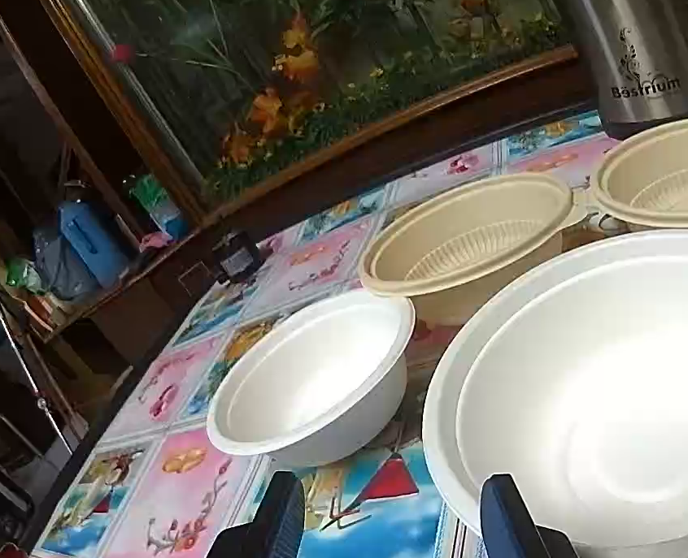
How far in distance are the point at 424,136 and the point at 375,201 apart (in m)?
0.69

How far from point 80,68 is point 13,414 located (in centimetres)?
271.2

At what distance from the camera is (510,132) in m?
0.57

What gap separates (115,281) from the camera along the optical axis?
1649 mm

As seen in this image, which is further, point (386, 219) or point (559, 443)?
point (386, 219)

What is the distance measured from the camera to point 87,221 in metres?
1.61

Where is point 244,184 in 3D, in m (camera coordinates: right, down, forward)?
(-0.300, -0.289, 1.482)

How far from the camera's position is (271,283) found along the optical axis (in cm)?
56.9

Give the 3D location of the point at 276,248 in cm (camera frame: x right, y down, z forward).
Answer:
(-9.2, -4.2, 67.8)

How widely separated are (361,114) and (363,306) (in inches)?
43.41

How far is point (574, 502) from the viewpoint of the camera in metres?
0.16

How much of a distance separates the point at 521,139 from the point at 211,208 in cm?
119.4

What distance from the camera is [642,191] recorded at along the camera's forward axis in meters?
0.28

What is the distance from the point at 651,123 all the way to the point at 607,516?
36.3 cm

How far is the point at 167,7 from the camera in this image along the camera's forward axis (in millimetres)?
1256

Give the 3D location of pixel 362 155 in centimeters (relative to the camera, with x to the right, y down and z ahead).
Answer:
(4.4, -32.7, 130.0)

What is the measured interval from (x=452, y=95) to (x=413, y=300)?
1.02 metres

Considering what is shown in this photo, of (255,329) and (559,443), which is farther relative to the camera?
(255,329)

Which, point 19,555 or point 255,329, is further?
point 255,329

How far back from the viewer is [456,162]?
1.860 feet

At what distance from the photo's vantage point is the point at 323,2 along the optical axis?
116.2cm

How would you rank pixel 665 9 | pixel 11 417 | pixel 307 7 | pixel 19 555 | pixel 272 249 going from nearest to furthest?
1. pixel 19 555
2. pixel 665 9
3. pixel 272 249
4. pixel 307 7
5. pixel 11 417

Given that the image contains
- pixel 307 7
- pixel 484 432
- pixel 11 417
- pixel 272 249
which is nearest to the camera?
pixel 484 432
